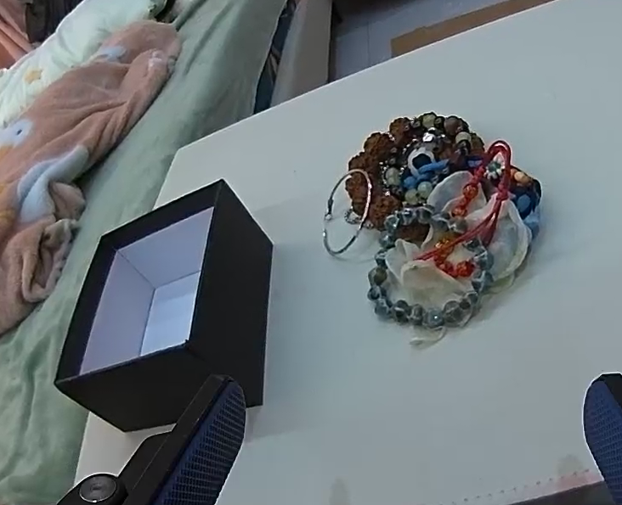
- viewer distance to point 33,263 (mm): 455
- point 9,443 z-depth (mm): 350
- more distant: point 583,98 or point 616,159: point 583,98
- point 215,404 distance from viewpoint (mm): 99
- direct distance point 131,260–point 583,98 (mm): 296
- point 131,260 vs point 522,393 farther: point 131,260
